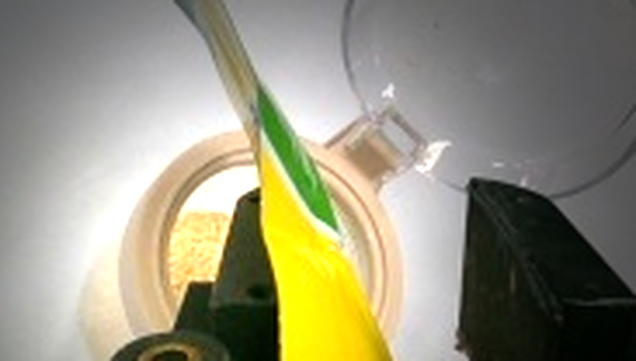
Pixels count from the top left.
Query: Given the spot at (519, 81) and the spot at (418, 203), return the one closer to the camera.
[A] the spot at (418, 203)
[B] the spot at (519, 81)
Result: [B] the spot at (519, 81)
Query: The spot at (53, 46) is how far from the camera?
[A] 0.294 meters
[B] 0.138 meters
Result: [A] 0.294 meters
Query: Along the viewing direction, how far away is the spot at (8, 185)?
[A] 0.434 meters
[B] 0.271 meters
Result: [B] 0.271 meters
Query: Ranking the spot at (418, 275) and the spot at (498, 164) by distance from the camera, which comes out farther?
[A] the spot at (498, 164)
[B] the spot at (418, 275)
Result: [B] the spot at (418, 275)
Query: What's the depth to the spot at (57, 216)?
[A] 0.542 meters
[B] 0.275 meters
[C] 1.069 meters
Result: [B] 0.275 meters
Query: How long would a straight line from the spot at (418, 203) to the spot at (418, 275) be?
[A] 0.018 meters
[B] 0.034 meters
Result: [B] 0.034 meters
